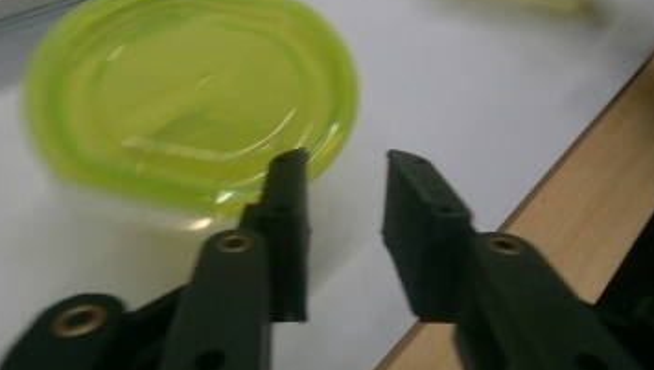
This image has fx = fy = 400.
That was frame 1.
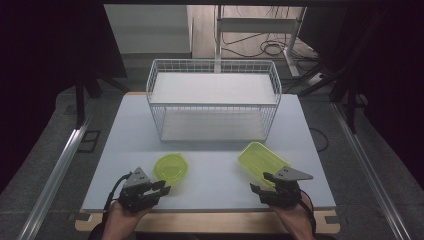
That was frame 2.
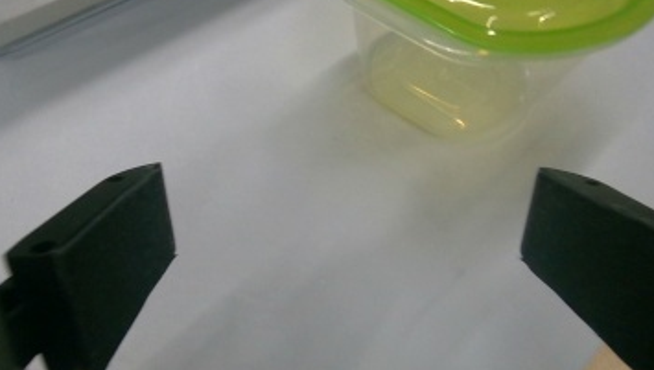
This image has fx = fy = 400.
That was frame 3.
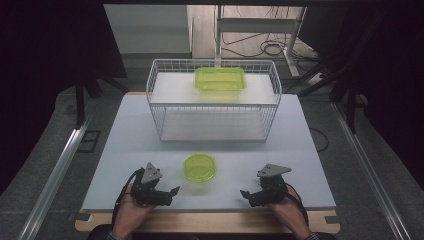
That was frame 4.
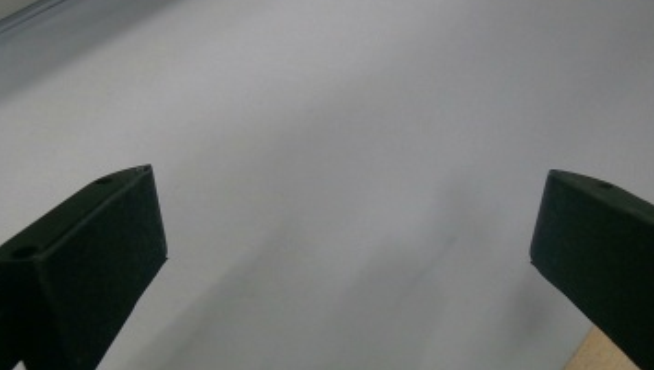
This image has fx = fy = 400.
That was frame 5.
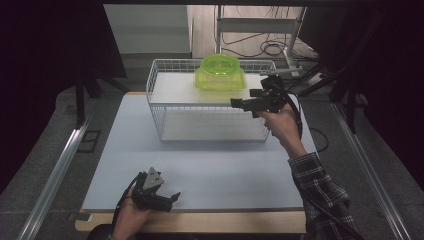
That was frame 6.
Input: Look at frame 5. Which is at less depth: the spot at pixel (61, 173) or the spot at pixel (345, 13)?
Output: spot at pixel (61, 173)
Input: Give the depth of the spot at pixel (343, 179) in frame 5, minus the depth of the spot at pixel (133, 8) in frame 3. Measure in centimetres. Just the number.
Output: -6.1
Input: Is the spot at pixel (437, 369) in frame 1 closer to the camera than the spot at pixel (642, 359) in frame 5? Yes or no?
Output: No.
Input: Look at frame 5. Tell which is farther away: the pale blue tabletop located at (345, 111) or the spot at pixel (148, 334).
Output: pale blue tabletop located at (345, 111)
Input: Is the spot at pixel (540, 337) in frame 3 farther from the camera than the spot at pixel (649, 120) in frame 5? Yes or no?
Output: No.
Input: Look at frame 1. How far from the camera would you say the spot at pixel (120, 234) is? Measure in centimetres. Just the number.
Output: 16.2
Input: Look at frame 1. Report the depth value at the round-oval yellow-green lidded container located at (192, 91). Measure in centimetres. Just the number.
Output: 15.3
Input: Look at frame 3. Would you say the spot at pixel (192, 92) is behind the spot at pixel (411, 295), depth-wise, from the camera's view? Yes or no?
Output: Yes.
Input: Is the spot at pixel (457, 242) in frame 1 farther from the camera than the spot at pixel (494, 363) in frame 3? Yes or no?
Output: No.
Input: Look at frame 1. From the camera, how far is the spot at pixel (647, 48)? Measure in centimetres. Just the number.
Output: 31.5
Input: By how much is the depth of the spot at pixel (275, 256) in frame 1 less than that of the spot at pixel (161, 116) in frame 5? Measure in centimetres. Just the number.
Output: 7.5
